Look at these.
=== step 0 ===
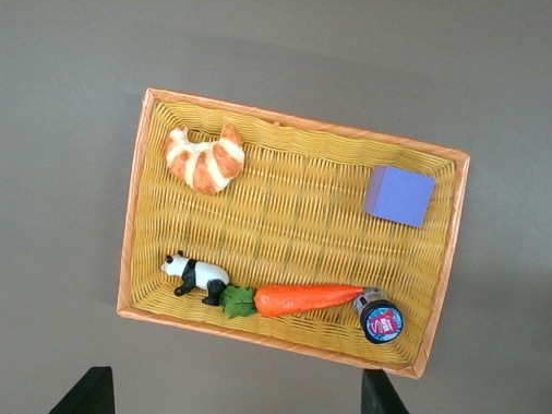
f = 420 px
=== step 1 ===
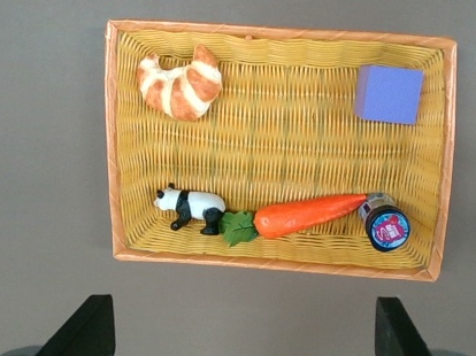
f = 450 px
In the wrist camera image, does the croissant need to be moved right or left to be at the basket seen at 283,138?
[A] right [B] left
[A]
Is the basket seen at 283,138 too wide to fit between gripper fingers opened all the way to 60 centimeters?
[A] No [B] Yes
[A]
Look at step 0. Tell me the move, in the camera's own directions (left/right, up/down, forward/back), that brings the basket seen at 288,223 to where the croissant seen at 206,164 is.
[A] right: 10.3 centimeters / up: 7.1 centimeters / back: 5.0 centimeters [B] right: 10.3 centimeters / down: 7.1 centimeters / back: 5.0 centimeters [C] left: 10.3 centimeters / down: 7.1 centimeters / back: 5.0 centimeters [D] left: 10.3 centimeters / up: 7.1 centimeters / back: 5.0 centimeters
[D]
